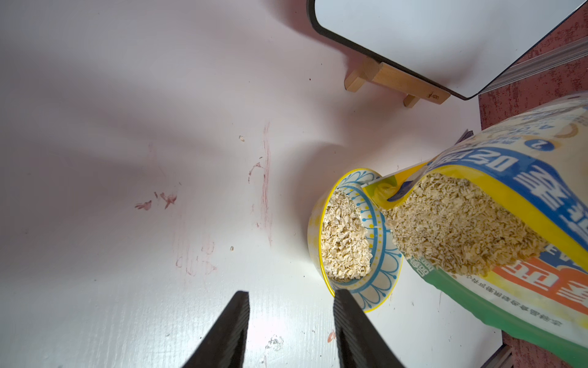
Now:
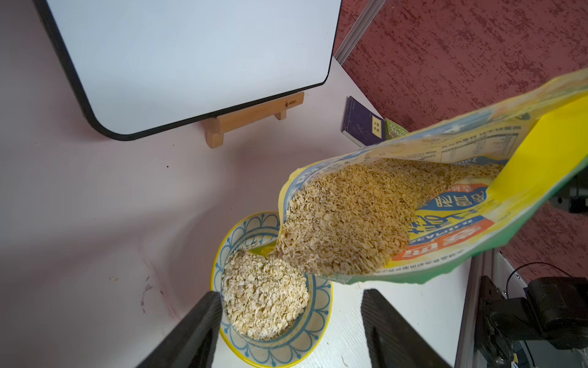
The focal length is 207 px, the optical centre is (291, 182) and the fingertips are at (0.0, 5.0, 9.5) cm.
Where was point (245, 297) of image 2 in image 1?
[335, 230]
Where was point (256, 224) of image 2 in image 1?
[366, 179]
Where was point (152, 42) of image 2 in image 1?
out of view
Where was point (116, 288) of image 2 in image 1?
[240, 150]
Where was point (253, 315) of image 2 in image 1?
[330, 249]
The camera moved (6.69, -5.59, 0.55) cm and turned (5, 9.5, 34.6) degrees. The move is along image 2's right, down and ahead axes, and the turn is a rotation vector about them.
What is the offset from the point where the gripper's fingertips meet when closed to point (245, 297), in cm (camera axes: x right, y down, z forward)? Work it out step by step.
Match in image 1: (335, 230)
Lens distortion: small
With the camera's turn undone = (335, 230) rotated by (-5, -9.5, -34.6) degrees = (327, 223)
Shift in x = 327 - 245 = 82 px
Pixels from centre = 327 - 291 = 36 px
Depth = (focal length * move right - pixels from centre * move ahead) / shift = (207 * 6.69 - 36 * 0.55) / 82 = (1384.83 - 19.8) / 82 = 1365.03 / 82 = 16.6 cm
Right of the camera ~ -3.7 cm
Down from the camera ~ 8.6 cm
Offset = (right, down, depth) - fingertips = (-3.7, 8.6, 16.6) - (0.0, 5.0, 9.5) = (-3.7, 3.6, 7.1) cm
Is that point where the fingertips would close? no
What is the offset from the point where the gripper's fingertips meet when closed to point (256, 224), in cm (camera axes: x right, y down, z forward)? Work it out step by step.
Match in image 1: (366, 179)
Lens distortion: small
With the camera's turn undone = (366, 179) rotated by (-5, -9.5, -34.6) degrees = (322, 165)
Shift in x = 322 - 256 = 66 px
Pixels from centre = 322 - 291 = 31 px
Depth = (focal length * move right - pixels from centre * move ahead) / shift = (207 * 6.69 - 31 * 0.55) / 66 = (1384.83 - 17.05) / 66 = 1367.78 / 66 = 20.7 cm
Right of the camera ~ -3.6 cm
Down from the camera ~ 3.9 cm
Offset = (right, down, depth) - fingertips = (-3.6, 3.9, 20.7) - (0.0, 5.0, 9.5) = (-3.6, -1.1, 11.2) cm
Is that point where the fingertips would close? no
